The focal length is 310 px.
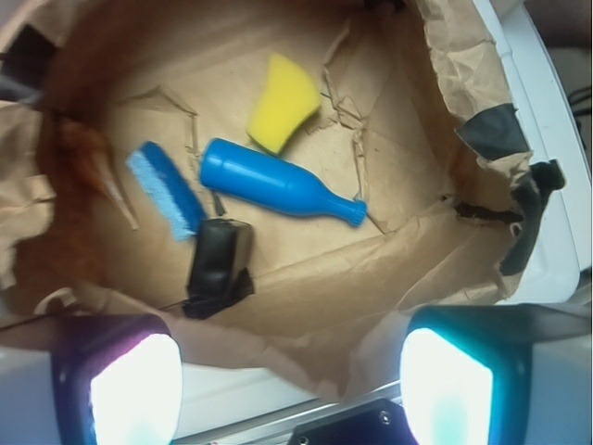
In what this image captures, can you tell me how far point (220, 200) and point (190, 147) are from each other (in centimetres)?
4.3

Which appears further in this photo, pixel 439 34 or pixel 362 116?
pixel 362 116

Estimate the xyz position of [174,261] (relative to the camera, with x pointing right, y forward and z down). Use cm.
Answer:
(-7.4, 21.1, 2.4)

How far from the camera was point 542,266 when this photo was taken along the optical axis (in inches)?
8.22

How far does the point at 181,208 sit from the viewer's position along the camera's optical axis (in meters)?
0.193

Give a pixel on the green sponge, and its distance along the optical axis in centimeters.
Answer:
[283, 103], 20.3 centimeters

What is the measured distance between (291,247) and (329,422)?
124mm

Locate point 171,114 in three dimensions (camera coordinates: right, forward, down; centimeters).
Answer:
(-7.8, 21.3, -7.9)

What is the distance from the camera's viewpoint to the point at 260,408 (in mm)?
218

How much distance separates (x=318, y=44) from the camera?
0.701 ft

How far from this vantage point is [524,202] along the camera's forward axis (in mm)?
105

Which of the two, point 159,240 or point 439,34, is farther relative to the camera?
point 159,240

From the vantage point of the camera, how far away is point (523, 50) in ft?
0.685

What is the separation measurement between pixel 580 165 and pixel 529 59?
0.090 metres

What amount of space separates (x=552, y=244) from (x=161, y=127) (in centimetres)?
29.6

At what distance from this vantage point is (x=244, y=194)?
0.195m

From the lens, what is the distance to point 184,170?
8.31 inches
